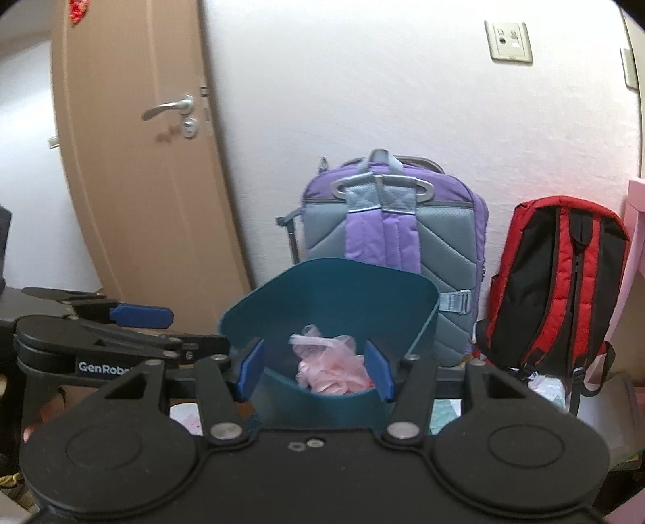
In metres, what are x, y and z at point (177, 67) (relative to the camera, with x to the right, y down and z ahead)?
(-0.363, -0.533, 0.576)

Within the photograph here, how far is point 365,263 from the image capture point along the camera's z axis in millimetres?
428

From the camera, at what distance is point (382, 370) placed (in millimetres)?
101

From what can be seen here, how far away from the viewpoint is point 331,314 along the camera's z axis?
0.48 metres

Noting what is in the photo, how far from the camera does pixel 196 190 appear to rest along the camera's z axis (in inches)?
29.28

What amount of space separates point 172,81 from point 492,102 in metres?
0.75

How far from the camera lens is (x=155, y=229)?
2.782 ft

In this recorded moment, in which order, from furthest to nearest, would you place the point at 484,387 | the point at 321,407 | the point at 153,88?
the point at 153,88 → the point at 321,407 → the point at 484,387

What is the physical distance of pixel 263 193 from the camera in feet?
2.58

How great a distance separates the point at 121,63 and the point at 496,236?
1.11 m

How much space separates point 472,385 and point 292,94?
2.326 ft

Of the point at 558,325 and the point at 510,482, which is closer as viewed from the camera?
the point at 510,482

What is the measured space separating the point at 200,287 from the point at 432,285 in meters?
0.77

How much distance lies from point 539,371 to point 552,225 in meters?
0.29

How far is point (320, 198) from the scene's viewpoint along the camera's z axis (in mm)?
474

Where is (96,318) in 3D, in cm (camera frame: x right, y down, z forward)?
(-16.9, 3.4, 18.1)

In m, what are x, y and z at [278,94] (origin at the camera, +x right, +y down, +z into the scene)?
(-0.094, -0.429, 0.624)

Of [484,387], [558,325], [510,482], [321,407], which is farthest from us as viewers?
[558,325]

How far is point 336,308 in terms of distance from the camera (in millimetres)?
479

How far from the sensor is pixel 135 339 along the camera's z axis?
132 mm

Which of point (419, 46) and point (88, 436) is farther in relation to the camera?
point (419, 46)

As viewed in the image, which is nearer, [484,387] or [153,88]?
[484,387]

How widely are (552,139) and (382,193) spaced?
1.220 feet
